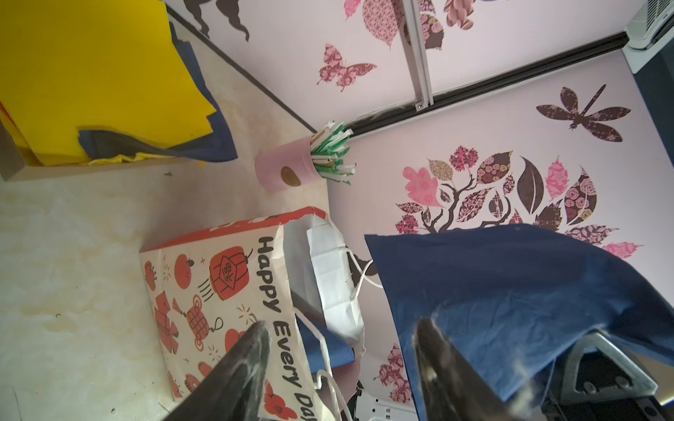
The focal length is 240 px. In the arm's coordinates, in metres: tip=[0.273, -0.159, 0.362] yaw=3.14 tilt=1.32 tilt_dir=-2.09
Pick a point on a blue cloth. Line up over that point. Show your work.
Blue cloth: at (516, 288)
Spot straight below the gripper: (18, 348)
Error right in the image ~ 0.125 m
Error up in the image ~ 0.031 m
Image right, in the arm's axes = (cos(yaw), sin(yaw)) = (cos(3.14), sin(3.14)) = (-1.000, 0.002)
Image up, in the arm's axes = (-sin(yaw), cos(yaw)) = (-0.002, -1.000)
Move = error right * image right + error up * image up = 0.125 * (-1.000, 0.002) + 0.031 * (-0.002, -1.000) = (-0.125, -0.031) m
New position = tip + move = (0.273, -0.159) + (-0.125, -0.031) = (0.148, -0.190) m
Distance to move = sqrt((-0.125)**2 + (-0.031)**2) = 0.129 m
Lined up before the move (within 0.02 m)? 0.129 >= 0.02, so no
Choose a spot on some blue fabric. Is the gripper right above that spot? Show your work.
Blue fabric: at (340, 353)
Spot straight below the gripper: (18, 348)
Error right in the image ~ 0.220 m
Error up in the image ~ -0.008 m
Image right, in the arm's axes = (cos(yaw), sin(yaw)) = (cos(3.14), sin(3.14)) = (-1.000, 0.002)
Image up, in the arm's axes = (-sin(yaw), cos(yaw)) = (-0.002, -1.000)
Move = error right * image right + error up * image up = 0.220 * (-1.000, 0.002) + (-0.008) * (-0.002, -1.000) = (-0.220, 0.008) m
New position = tip + move = (0.273, -0.159) + (-0.220, 0.008) = (0.053, -0.151) m
Distance to move = sqrt((-0.220)**2 + 0.008**2) = 0.220 m
Lined up (within 0.02 m)? 0.220 >= 0.02, so no
